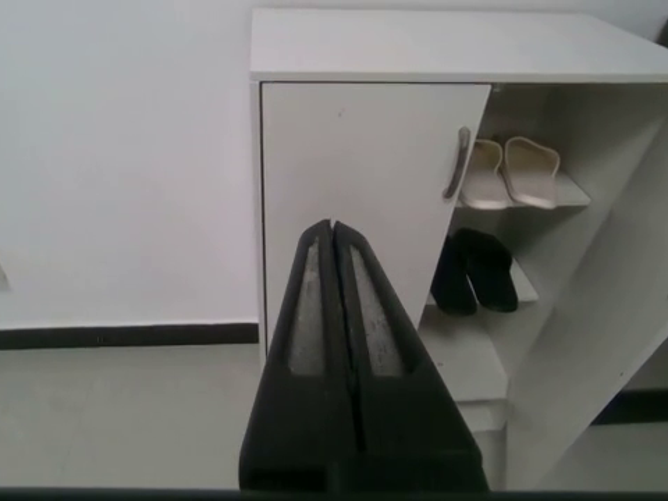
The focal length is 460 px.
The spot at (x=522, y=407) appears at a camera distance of 86.7 centimeters.
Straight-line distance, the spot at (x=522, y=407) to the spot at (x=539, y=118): 51.6 centimeters.
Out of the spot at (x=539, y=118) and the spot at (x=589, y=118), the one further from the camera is the spot at (x=539, y=118).
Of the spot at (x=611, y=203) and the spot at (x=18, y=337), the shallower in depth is the spot at (x=611, y=203).
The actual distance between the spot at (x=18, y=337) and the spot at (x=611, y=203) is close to 112.2 centimeters.
